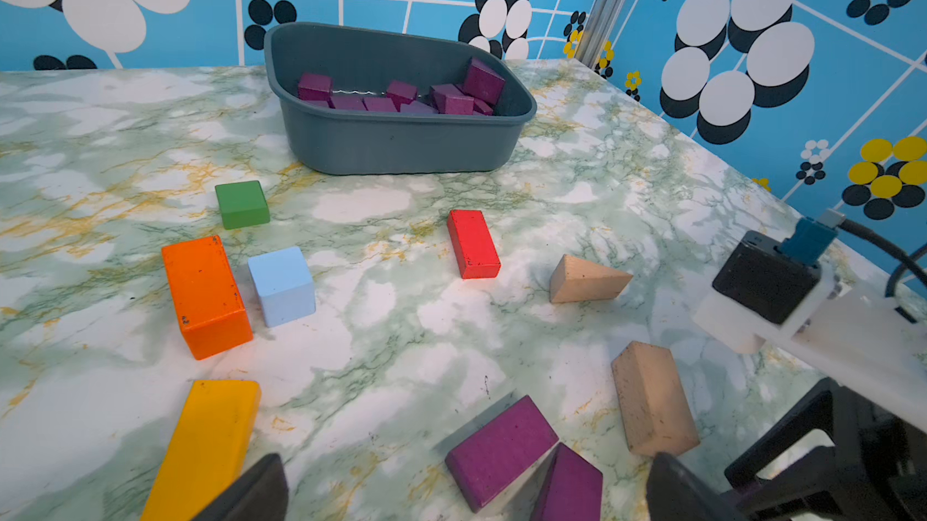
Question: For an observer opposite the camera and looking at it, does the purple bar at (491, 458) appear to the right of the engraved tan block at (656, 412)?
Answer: yes

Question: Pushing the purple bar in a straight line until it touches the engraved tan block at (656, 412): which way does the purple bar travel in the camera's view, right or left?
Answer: right

